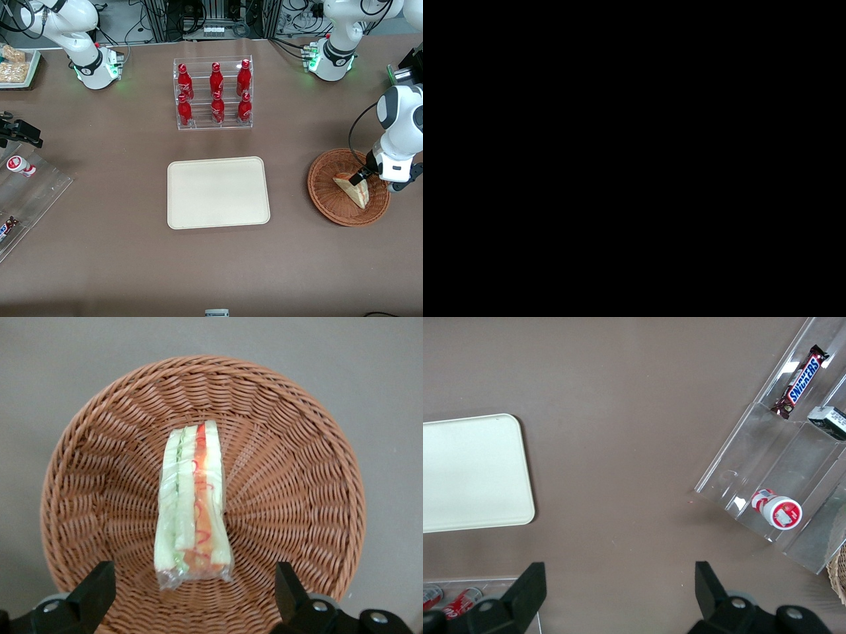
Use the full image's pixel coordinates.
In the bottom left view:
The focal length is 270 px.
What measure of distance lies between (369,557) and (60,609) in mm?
313

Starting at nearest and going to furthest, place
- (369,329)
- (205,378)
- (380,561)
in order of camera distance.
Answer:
1. (205,378)
2. (369,329)
3. (380,561)

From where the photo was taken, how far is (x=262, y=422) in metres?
0.277

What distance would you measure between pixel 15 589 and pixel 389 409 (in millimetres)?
459

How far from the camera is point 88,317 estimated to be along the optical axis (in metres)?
0.282

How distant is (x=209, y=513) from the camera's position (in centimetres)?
19.2

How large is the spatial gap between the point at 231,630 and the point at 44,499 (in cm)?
22.2

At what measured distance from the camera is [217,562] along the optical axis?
176 mm

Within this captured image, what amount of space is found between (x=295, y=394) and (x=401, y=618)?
290mm

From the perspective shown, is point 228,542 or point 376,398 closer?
point 228,542

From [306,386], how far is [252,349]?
6.8 centimetres

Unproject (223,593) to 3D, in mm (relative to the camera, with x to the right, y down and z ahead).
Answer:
(14, 129, 295)

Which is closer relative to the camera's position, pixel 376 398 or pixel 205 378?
pixel 205 378

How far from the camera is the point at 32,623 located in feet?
0.319

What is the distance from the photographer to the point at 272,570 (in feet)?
0.963

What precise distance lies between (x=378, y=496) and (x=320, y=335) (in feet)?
0.604

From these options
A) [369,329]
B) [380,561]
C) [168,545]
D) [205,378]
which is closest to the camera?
[168,545]

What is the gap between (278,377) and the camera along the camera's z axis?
233 millimetres

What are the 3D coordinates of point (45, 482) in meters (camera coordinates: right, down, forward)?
(-0.147, 0.006, 0.244)

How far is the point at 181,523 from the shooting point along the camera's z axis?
0.598 feet

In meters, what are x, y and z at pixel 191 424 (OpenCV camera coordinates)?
(-0.020, -0.051, 0.280)

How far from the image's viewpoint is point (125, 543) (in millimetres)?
291

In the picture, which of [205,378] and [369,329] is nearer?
[205,378]
